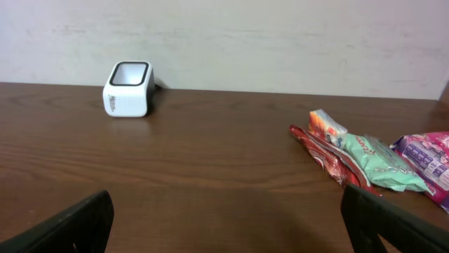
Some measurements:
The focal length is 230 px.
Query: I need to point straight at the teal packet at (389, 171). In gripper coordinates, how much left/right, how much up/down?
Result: 22 cm to the right; 11 cm down
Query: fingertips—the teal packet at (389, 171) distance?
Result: 31 cm
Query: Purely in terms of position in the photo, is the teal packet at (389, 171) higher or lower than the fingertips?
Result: higher
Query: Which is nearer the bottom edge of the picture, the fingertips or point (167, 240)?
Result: point (167, 240)
